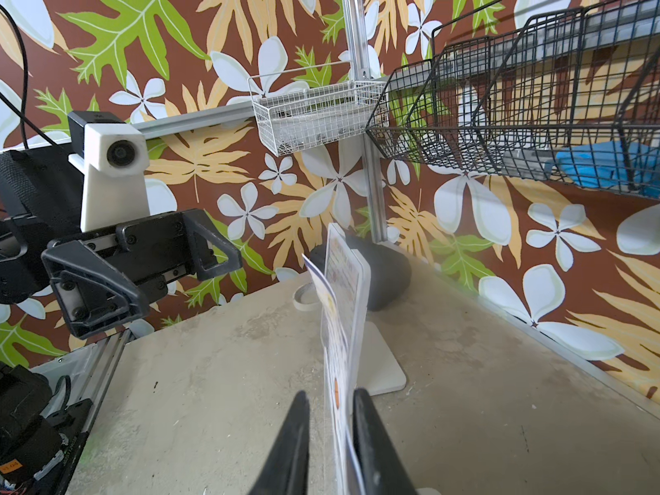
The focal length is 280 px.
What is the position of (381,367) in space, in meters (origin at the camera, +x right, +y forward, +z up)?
(0.084, 0.453, -0.182)

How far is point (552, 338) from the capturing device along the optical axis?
46.2 centimetres

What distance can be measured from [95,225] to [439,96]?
536 millimetres

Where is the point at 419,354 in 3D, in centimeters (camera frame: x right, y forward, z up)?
(14.9, 46.3, -16.5)

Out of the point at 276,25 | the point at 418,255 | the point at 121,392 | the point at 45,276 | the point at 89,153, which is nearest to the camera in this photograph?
the point at 89,153

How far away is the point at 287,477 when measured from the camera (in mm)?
61

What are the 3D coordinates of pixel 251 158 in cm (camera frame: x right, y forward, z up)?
(-19.4, 68.3, 20.5)

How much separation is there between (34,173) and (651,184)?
0.480 m

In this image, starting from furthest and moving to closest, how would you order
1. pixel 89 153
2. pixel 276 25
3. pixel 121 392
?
pixel 276 25
pixel 121 392
pixel 89 153

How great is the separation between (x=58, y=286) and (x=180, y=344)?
47.9 centimetres

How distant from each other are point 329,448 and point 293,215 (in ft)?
1.760

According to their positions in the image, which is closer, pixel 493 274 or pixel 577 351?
pixel 577 351

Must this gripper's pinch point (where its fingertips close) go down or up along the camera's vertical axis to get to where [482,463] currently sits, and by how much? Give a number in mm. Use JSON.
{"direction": "down", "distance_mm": 179}

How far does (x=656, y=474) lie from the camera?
0.928 ft

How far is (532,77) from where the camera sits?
0.362m

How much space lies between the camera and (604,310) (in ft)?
1.241

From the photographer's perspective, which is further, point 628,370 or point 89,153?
point 628,370

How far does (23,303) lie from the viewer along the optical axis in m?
0.591

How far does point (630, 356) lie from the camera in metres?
0.366

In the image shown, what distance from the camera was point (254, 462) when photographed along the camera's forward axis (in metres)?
0.367

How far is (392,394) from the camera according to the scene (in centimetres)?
41.1

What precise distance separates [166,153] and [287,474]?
694 millimetres

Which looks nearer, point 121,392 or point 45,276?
point 45,276

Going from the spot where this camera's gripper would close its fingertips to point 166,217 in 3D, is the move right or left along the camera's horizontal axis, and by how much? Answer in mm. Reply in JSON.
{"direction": "left", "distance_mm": 149}

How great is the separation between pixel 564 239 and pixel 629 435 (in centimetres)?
22.5

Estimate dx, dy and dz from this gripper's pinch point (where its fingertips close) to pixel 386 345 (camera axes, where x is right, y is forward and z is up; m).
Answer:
(0.099, 0.391, -0.110)

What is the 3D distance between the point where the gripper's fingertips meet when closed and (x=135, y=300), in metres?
0.143
